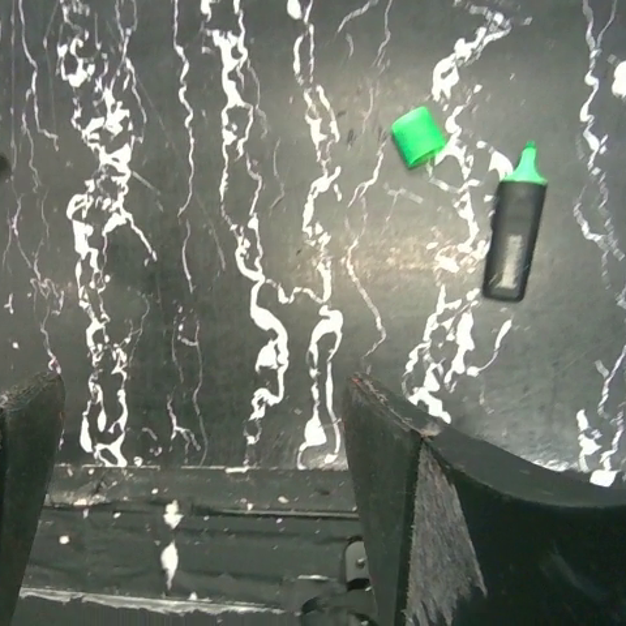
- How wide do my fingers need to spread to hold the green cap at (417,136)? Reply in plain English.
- The green cap at (417,136) is approximately 0.028 metres in width.
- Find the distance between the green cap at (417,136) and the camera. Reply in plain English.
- Relative to the camera, the green cap at (417,136) sits at a depth of 0.370 metres.
